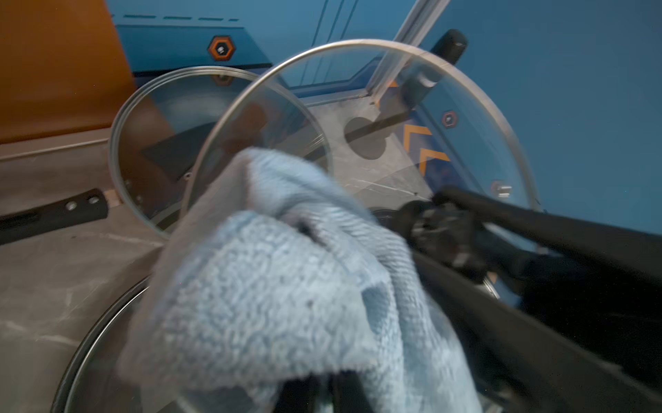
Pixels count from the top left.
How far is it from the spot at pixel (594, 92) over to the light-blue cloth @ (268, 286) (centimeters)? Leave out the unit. 60.9
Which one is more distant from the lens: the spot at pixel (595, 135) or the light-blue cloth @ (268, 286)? spot at pixel (595, 135)
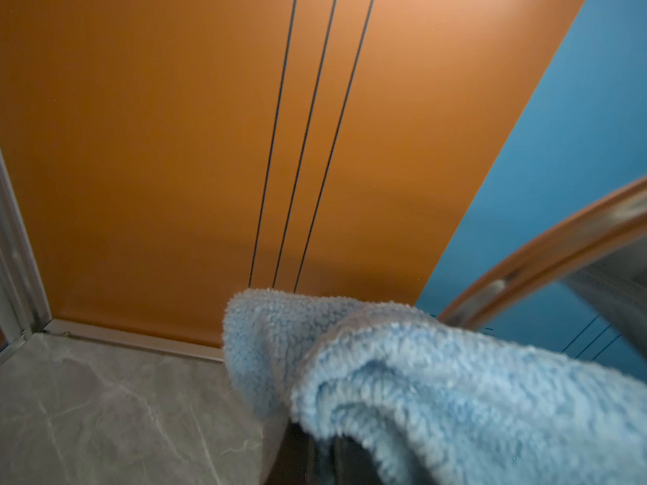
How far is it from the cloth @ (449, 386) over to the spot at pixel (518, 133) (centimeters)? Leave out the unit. 36.5
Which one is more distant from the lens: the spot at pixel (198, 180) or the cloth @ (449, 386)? spot at pixel (198, 180)
